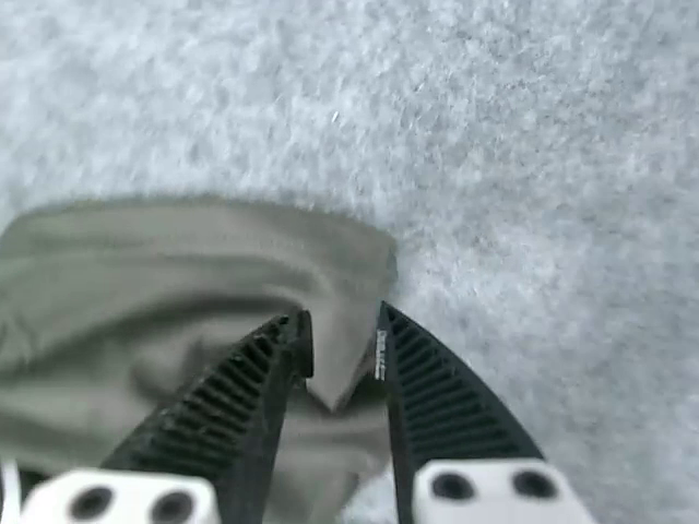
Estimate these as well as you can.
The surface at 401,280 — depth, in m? 0.157
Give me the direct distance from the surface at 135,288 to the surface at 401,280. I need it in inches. 3.2
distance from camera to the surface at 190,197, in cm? 15.1
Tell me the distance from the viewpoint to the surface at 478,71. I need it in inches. 5.2
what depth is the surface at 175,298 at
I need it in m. 0.154
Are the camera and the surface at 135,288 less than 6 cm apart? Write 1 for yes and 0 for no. 0
